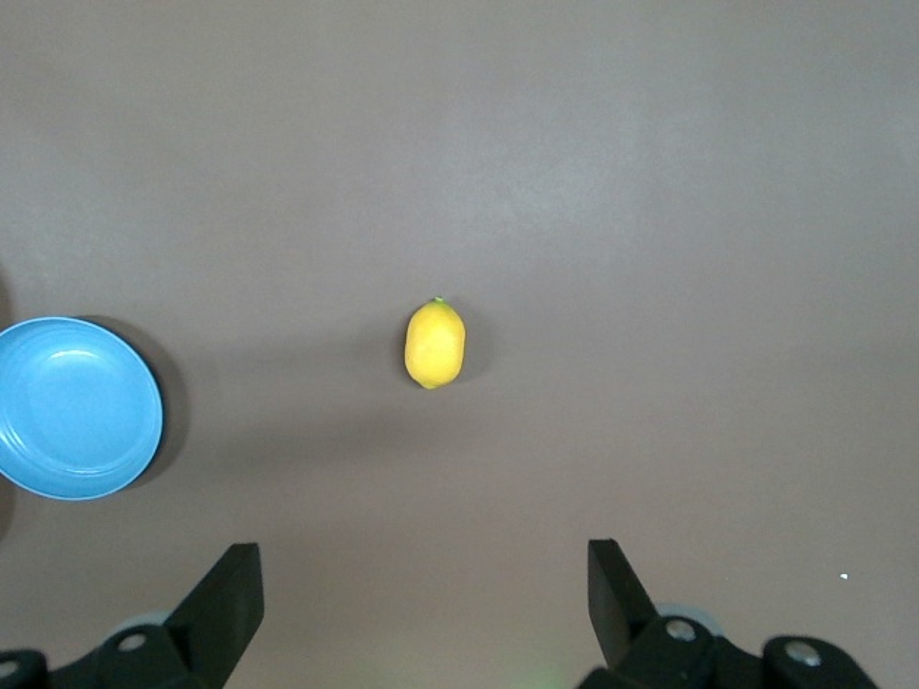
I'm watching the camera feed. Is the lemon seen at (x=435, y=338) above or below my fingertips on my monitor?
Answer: The lemon seen at (x=435, y=338) appears above the fingertips in the 2D image.
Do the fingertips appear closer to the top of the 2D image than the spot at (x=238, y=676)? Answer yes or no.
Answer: Yes.
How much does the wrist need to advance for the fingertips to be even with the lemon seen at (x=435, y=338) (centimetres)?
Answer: 39.2 centimetres more.
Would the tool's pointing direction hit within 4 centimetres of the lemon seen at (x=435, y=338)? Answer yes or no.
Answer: Yes
